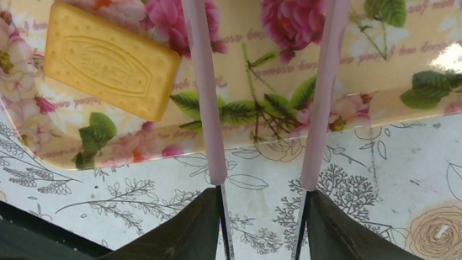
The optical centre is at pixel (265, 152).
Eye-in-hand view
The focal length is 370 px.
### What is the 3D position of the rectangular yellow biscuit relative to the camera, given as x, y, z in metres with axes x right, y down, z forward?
(-0.066, -0.040, 0.156)

